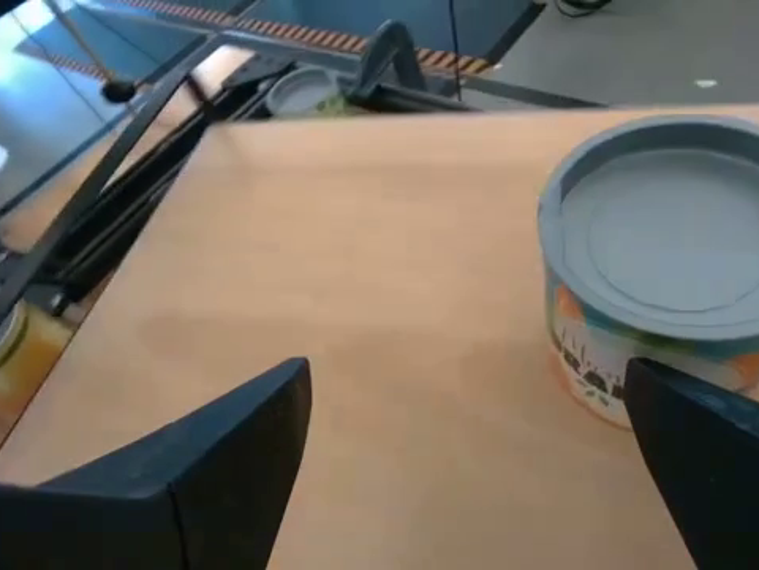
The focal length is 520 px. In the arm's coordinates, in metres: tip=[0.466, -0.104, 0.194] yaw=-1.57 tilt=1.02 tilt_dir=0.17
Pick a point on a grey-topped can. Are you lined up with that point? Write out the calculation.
Grey-topped can: pixel (696, 301)
Spot straight below the gripper: (510, 454)
Offset right in the picture ≈ 0.046 m
Offset up in the picture ≈ 0.010 m
Picture right, in the arm's axes = (cos(yaw), sin(yaw)) = (cos(-1.57), sin(-1.57)) = (0.001, -1.000)
Picture up, in the arm's axes = (-sin(yaw), cos(yaw)) = (1.000, 0.001)
Move = offset right × picture right + offset up × picture up = 0.046 × (0.001, -1.000) + 0.010 × (1.000, 0.001) = (0.010, -0.046) m
Goal = tip + move = (0.466, -0.104) + (0.010, -0.046) = (0.476, -0.150) m
Length of the move = √(0.010² + (-0.046)²) = 0.047 m
Lined up (within 0.02 m)? 0.047 ≥ 0.02, so no
